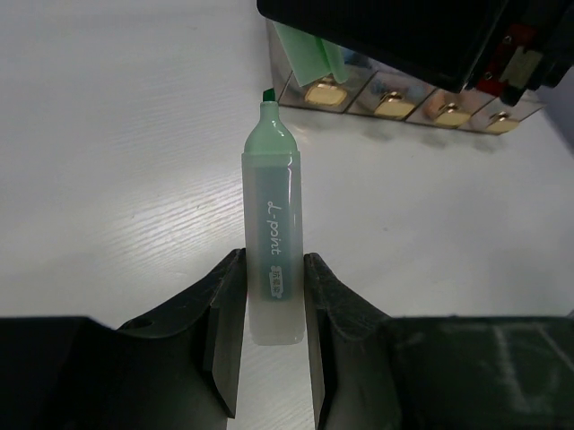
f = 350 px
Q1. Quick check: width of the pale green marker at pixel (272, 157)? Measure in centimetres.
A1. It's about 2.3 cm across.

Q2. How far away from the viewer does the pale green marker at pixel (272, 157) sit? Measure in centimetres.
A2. It's roughly 13.9 cm from the lens.

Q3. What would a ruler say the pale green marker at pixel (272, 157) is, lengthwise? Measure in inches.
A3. Looks like 4.2 in.

